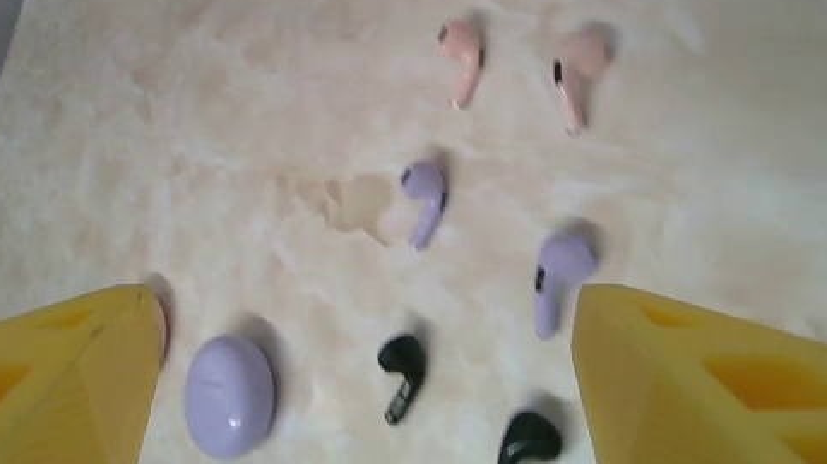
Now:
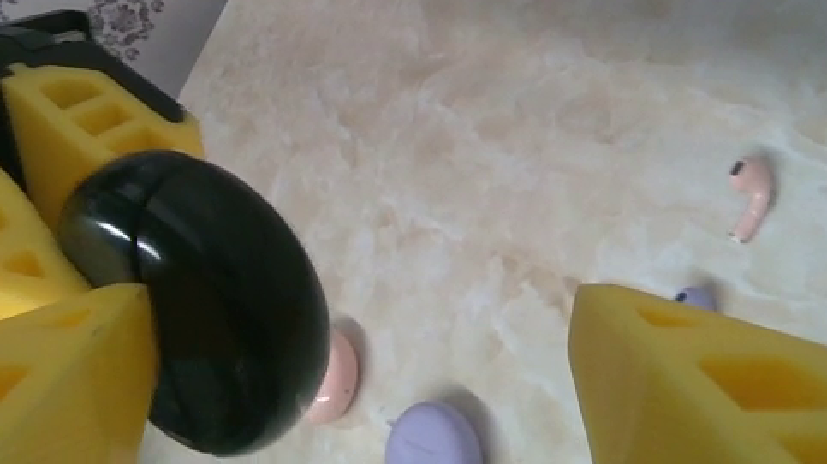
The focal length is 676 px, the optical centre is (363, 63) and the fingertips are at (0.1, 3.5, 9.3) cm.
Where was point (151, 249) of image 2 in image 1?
out of view
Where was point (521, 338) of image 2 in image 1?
[296, 252]
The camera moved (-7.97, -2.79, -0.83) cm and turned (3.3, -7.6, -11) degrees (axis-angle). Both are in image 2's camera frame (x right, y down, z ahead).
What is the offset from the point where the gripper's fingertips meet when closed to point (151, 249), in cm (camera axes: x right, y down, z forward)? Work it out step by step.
Match in image 1: out of view, so can't triangulate
Depth by eye: about 9.2 cm
Right of the camera = (x - centre x) * depth / focal length = (151 - 363) * 9.2 / 676 = -2.9 cm
Down from the camera = (y - centre y) * depth / focal length = (249 - 63) * 9.2 / 676 = 2.5 cm
From the fingertips = (right, down, depth) - fingertips = (-2.9, 2.5, 9.2) - (0.1, 3.5, 9.3) = (-3.0, -1.0, -0.1) cm
Between the fingers? maybe
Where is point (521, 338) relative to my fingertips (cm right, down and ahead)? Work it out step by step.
Match in image 1: (296, 252)
Lens distortion: small
Without the rotation = (296, 252) rotated by (-3.3, 7.6, 11) degrees = (346, 285)
Disparity in x = 346 - 521 = -175 px
Pixels from centre = 346 - 363 = -17 px
Depth = (focal length * move right - pixels from centre * move ahead) / disparity = (676 * (-7.97) - (-17) * (-0.83)) / (-175) = (-5387.72 - 14.11) / (-175) = -5401.83 / (-175) = 30.9 cm
Right of the camera = (x - centre x) * depth / focal length = (521 - 363) * 30.9 / 676 = 7.2 cm
Down from the camera = (y - centre y) * depth / focal length = (338 - 63) * 30.9 / 676 = 12.6 cm
From the fingertips = (right, down, depth) - fingertips = (7.2, 12.6, 30.9) - (0.1, 3.5, 9.3) = (7.1, 9.1, 21.6) cm
Between the fingers? no
